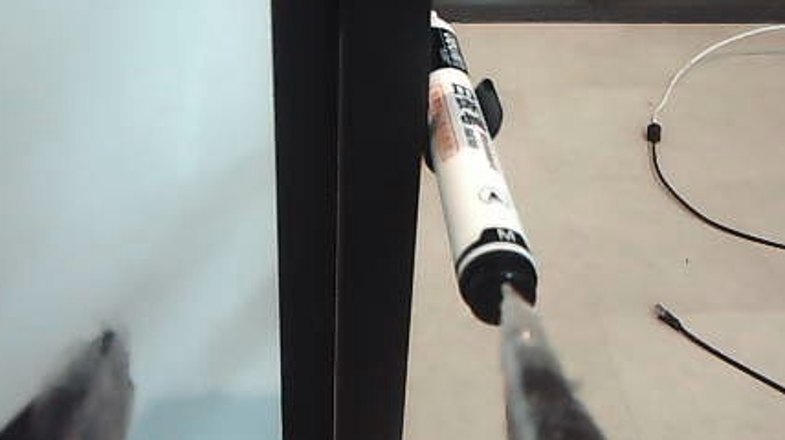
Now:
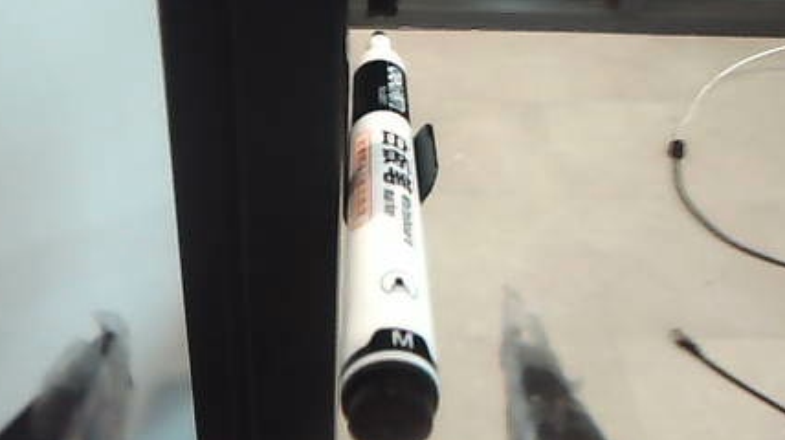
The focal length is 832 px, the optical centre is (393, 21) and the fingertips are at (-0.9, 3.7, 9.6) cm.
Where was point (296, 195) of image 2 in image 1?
[388, 136]
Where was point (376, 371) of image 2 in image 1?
[490, 258]
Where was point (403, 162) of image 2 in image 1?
[474, 108]
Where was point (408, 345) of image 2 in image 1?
[511, 239]
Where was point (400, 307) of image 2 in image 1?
[498, 212]
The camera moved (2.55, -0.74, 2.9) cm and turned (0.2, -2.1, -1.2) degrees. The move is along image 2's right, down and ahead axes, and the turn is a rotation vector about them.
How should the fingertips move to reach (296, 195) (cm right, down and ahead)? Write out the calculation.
In image 1: (388, 136)
Lens distortion: small
Without the rotation = (388, 136) rotated by (-0.2, 2.1, 1.2) degrees = (416, 139)
Shift in x = 416 - 296 = 120 px
Pixels from centre = 416 - 393 = 23 px
Depth = (focal length * move right - pixels from centre * move ahead) / shift = (832 * 2.55 - 23 * 2.9) / 120 = (2121.6 - 66.7) / 120 = 2054.9 / 120 = 17.1 cm
Right of the camera = (x - centre x) * depth / focal length = (296 - 393) * 17.1 / 832 = -2.0 cm
Down from the camera = (y - centre y) * depth / focal length = (195 - 21) * 17.1 / 832 = 3.6 cm
From the fingertips = (right, down, depth) - fingertips = (-2.0, 3.6, 17.1) - (-0.9, 3.7, 9.6) = (-1.1, -0.1, 7.5) cm
Is that point where the fingertips would close? no
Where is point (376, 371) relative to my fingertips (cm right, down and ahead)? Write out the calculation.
In image 1: (490, 258)
Lens distortion: small
Without the rotation = (490, 258) rotated by (-0.2, 2.1, 1.2) degrees = (516, 265)
Shift in x = 516 - 376 = 140 px
Pixels from centre = 516 - 393 = 123 px
Depth = (focal length * move right - pixels from centre * move ahead) / shift = (832 * 2.55 - 123 * 2.9) / 140 = (2121.6 - 356.7) / 140 = 1764.9 / 140 = 12.6 cm
Right of the camera = (x - centre x) * depth / focal length = (376 - 393) * 12.6 / 832 = -0.3 cm
Down from the camera = (y - centre y) * depth / focal length = (371 - 21) * 12.6 / 832 = 5.3 cm
From the fingertips = (right, down, depth) - fingertips = (-0.3, 5.3, 12.6) - (-0.9, 3.7, 9.6) = (0.6, 1.6, 3.0) cm
Is that point where the fingertips would close? no
